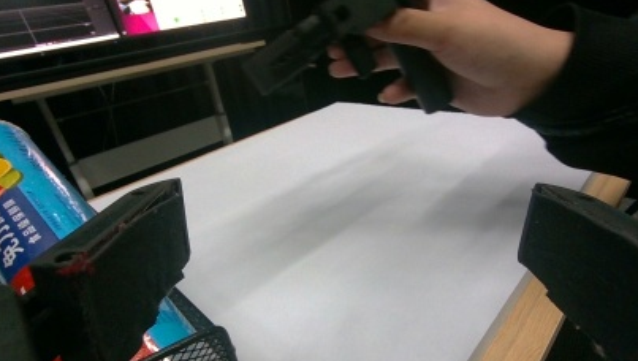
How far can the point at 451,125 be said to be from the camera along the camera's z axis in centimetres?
54.4

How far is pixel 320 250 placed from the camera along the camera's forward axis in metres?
0.309

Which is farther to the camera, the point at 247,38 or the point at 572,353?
the point at 247,38

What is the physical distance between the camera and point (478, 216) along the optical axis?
31.6cm

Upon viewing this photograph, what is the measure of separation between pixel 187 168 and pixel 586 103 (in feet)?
1.675

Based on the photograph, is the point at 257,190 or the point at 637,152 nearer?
the point at 637,152

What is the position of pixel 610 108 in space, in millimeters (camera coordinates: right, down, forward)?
(190, -47, 222)

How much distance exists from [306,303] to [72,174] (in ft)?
6.008

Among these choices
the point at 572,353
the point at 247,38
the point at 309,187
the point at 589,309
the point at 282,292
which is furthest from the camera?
the point at 247,38

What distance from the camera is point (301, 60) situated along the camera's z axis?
219 mm

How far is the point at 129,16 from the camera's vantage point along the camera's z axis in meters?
1.644

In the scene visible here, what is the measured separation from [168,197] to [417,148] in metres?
0.439

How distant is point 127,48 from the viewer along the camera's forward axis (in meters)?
1.693

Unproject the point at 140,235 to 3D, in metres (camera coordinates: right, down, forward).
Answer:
(-0.037, 0.011, 0.071)

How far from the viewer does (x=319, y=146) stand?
1.806 ft

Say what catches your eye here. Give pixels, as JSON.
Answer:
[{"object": "roll", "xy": [24, 206]}]

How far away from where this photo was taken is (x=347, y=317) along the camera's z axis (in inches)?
9.30

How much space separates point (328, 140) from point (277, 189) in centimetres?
17.3
